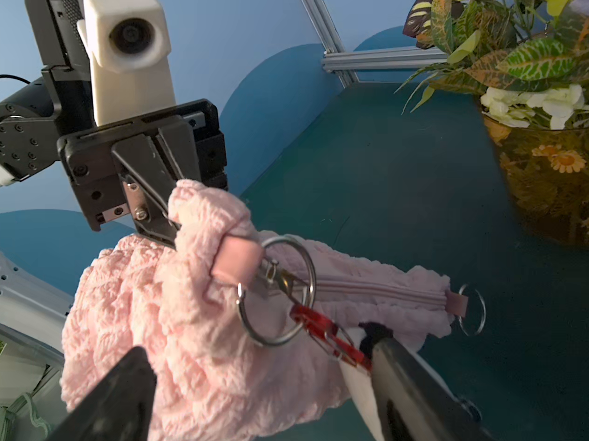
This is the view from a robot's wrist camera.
Relative to the gripper, how far over to the left or right is the decoration at (x=568, y=32), in centimetres?

22.1 centimetres to the right

How far past the fingertips, in the pointing direction, is the decoration at (x=568, y=32), in centimetres?

18.8 centimetres

What is the vertical displacement of the decoration at (x=568, y=32) from the gripper axis in the end effector's frame, in centimetres?

8.0 centimetres up

